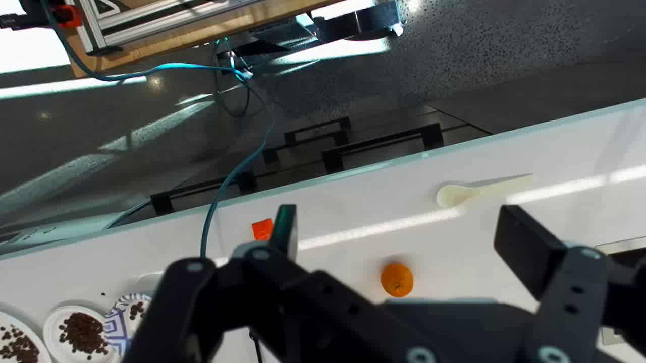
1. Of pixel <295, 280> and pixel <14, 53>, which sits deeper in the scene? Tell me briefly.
Comparing pixel <295, 280> with pixel <14, 53>, the object at greater depth is pixel <14, 53>.
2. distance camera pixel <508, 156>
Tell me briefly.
Pixel <508, 156> lies at roughly 541 millimetres from the camera.
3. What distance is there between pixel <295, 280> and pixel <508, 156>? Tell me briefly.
A straight line from pixel <295, 280> to pixel <508, 156> would be 527 millimetres long.
